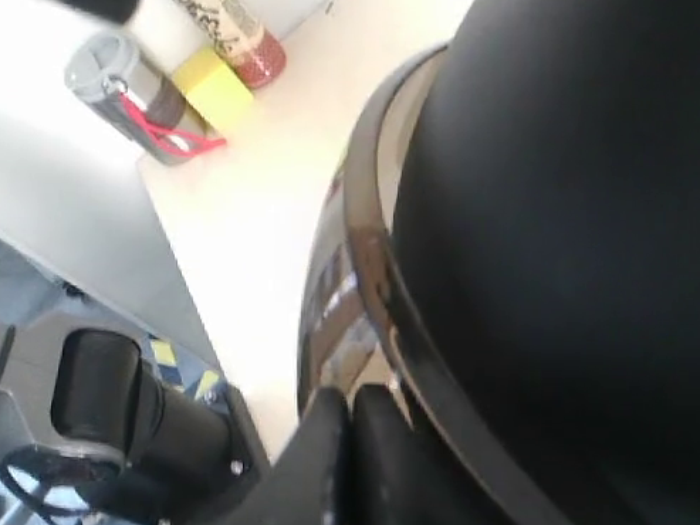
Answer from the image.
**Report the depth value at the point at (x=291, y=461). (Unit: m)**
0.090 m.

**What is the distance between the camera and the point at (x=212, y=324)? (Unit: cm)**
72.0 cm.

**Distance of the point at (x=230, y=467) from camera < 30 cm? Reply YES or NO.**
NO.

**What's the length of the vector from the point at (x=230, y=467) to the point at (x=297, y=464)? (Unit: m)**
0.518 m.

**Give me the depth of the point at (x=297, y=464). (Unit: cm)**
8.9 cm.

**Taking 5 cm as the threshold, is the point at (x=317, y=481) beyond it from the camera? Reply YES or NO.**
YES.

